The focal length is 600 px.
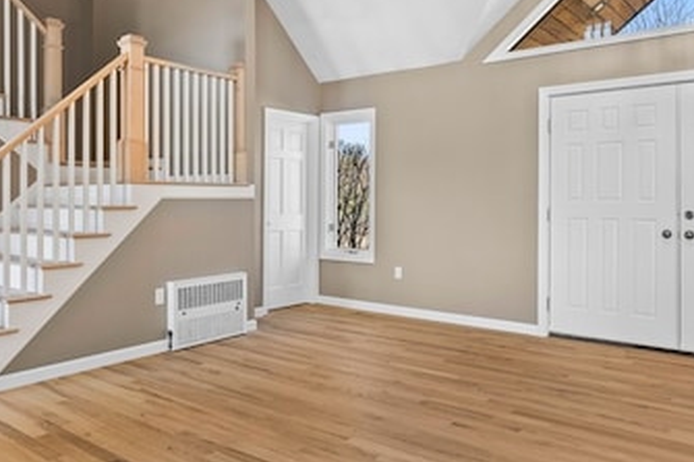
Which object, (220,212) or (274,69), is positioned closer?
(220,212)

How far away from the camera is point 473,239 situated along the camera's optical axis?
5.70 metres

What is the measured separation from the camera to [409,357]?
4.59 metres

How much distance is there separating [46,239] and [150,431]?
76.0 inches

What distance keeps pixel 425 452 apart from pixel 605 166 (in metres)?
3.16

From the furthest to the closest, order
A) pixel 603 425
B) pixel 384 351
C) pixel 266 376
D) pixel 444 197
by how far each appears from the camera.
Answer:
pixel 444 197, pixel 384 351, pixel 266 376, pixel 603 425

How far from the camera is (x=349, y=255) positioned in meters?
6.46

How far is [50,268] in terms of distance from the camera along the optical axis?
3708 millimetres

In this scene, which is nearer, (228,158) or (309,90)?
(228,158)

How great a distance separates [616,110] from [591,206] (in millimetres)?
777

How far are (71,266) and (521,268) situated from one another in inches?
146

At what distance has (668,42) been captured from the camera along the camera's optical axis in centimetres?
477

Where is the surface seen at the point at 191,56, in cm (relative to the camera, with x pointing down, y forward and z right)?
(-166, 551, -149)

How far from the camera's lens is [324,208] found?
6588mm

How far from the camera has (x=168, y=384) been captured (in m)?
3.74

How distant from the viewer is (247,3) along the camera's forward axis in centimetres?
513

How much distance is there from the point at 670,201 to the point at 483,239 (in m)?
1.46

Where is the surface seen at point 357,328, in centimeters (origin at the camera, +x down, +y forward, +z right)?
(86, 549, 6)

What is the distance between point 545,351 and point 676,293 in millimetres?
1043

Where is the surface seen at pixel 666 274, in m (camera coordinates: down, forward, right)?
(0.31, 4.91, 2.37)

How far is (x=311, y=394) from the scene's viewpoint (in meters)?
3.67

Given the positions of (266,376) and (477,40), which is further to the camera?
(477,40)

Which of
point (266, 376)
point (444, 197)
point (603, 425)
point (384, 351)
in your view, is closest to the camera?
point (603, 425)
